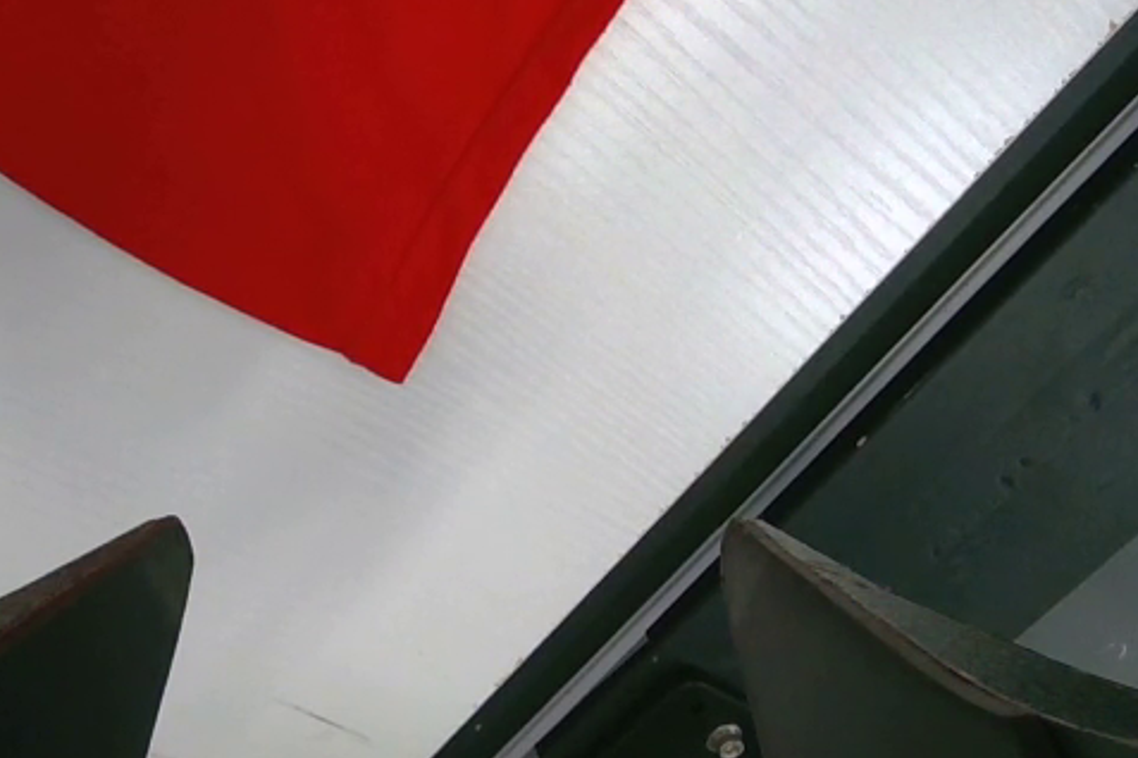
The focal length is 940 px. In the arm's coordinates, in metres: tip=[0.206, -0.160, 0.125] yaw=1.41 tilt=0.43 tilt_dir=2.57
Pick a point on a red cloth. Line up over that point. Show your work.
Red cloth: at (277, 67)
Going straight down, the gripper lands at: (380, 302)
Offset right in the picture ≈ -0.022 m
Offset up in the picture ≈ 0.059 m
Picture right, in the arm's axes = (cos(yaw), sin(yaw)) = (cos(1.41), sin(1.41)) = (0.160, 0.987)
Picture up, in the arm's axes = (-sin(yaw), cos(yaw)) = (-0.987, 0.160)
Move = offset right × picture right + offset up × picture up = -0.022 × (0.160, 0.987) + 0.059 × (-0.987, 0.160) = (-0.062, -0.012) m
Target = tip + move = (0.206, -0.160) + (-0.062, -0.012) = (0.144, -0.172) m
Distance to move = √((-0.062)² + (-0.012)²) = 0.063 m
Lined up already (within 0.02 m)? 0.063 ≥ 0.02, so no
